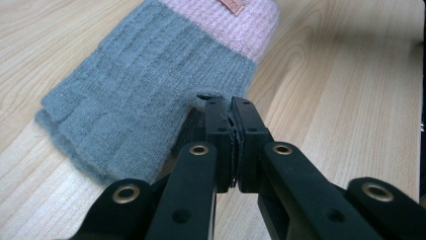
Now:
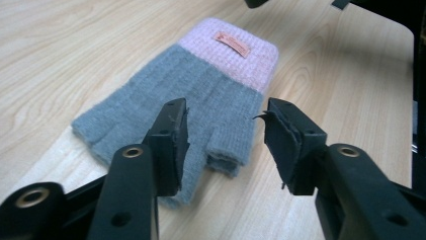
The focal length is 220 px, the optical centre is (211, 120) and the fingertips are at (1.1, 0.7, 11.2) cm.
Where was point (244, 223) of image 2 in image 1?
[226, 220]
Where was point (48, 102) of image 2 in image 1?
[10, 95]
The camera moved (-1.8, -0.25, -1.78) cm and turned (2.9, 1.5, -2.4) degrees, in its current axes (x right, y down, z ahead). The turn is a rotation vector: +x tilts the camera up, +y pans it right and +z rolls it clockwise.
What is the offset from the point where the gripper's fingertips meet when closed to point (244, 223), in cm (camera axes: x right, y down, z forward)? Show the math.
In image 1: (226, 220)
Lens distortion: small
Without the rotation = (226, 220) rotated by (-2.9, -1.5, 2.4) degrees = (216, 234)
Shift in x = 216 - 244 = -28 px
Pixels from centre = 216 - 211 = 5 px
Depth = (focal length · move right - pixels from centre · move ahead) / shift = (220 · (-1.8) - 5 · (-1.78)) / (-28) = (-396 - (-8.9)) / (-28) = -387.1 / (-28) = 13.8 cm
Right of the camera = (x - centre x) · depth / focal length = (244 - 211) · 13.8 / 220 = 2.1 cm
Down from the camera = (y - centre y) · depth / focal length = (223 - 120) · 13.8 / 220 = 6.5 cm
From the fingertips = (right, down, depth) - fingertips = (2.1, 6.5, 13.8) - (1.1, 0.7, 11.2) = (1.0, 5.8, 2.6) cm
Between the fingers? no
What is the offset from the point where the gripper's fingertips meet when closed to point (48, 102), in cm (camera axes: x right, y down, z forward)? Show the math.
In image 1: (10, 95)
Lens distortion: small
Without the rotation = (10, 95) rotated by (-2.9, -1.5, 2.4) degrees = (1, 97)
Shift in x = 1 - 48 = -47 px
Pixels from centre = 1 - 211 = -210 px
Depth = (focal length · move right - pixels from centre · move ahead) / shift = (220 · (-1.8) - (-210) · (-1.78)) / (-47) = (-396 - 373.8) / (-47) = -769.8 / (-47) = 16.4 cm
Right of the camera ≈ -12.3 cm
Down from the camera ≈ -1.3 cm
From the fingertips = (right, down, depth) - fingertips = (-12.3, -1.3, 16.4) - (1.1, 0.7, 11.2) = (-13.4, -2.0, 5.2) cm
Between the fingers? no
